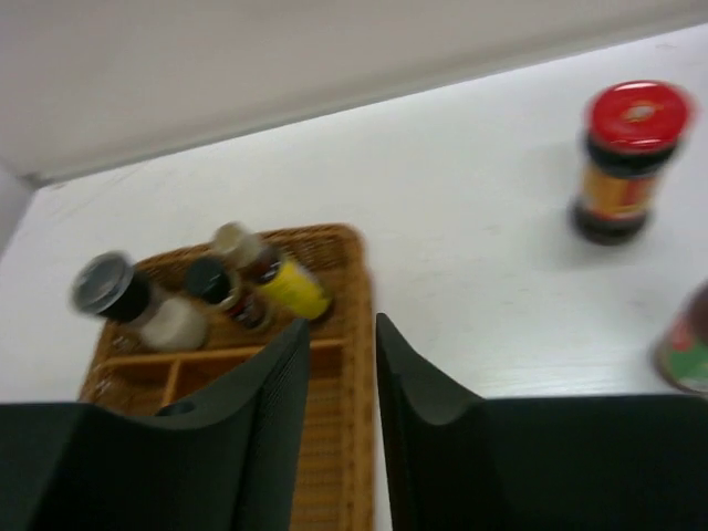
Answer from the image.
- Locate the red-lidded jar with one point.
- <622, 166>
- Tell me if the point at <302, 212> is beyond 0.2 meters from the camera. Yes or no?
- yes
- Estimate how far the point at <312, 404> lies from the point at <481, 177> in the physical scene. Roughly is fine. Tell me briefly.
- Somewhere around 0.30 meters.
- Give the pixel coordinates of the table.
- <476, 222>
